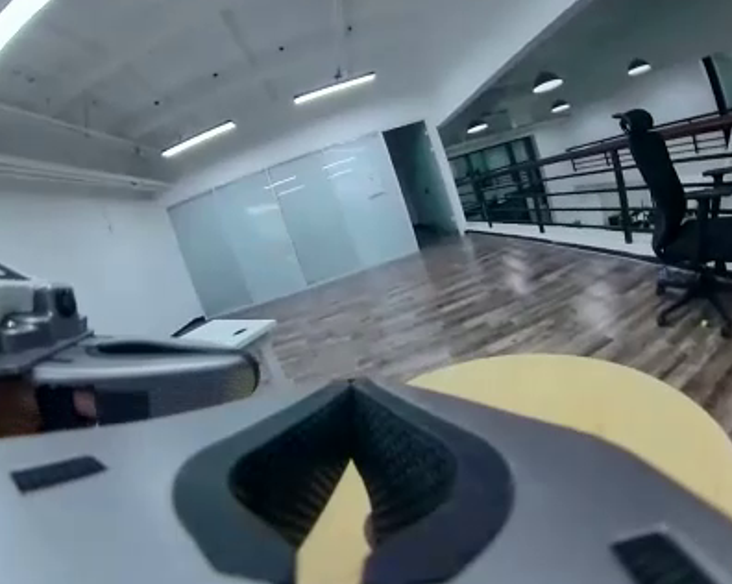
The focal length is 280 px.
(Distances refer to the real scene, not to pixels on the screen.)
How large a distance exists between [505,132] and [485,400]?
6.04m

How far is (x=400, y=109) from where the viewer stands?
431.6cm

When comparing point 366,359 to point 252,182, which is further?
point 252,182

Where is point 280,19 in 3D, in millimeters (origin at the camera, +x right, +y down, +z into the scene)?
(-1047, -3333, 2352)

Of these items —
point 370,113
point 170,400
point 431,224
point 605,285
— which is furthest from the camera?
point 431,224

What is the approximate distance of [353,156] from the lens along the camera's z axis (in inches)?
175.74

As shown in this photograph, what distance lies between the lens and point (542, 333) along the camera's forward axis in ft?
5.40

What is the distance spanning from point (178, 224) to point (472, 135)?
6079 millimetres

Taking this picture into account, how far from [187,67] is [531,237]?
201.64 inches

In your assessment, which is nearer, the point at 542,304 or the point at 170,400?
the point at 170,400

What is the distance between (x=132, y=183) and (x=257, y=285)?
2810 mm

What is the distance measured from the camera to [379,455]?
97 mm

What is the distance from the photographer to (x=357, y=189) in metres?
4.61

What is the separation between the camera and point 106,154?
9.868ft

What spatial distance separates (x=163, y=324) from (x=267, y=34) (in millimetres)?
4701

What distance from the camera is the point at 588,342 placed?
54.47 inches

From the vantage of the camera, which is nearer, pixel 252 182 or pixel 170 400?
pixel 170 400

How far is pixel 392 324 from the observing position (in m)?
2.56

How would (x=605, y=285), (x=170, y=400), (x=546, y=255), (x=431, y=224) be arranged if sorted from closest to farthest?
1. (x=170, y=400)
2. (x=605, y=285)
3. (x=546, y=255)
4. (x=431, y=224)

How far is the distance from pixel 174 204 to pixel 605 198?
22.509ft

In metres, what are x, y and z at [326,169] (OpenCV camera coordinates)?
(-0.682, -2.117, 4.474)

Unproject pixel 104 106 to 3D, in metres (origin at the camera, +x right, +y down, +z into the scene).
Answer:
(-3.702, -2.446, 2.412)

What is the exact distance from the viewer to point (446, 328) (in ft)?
7.16
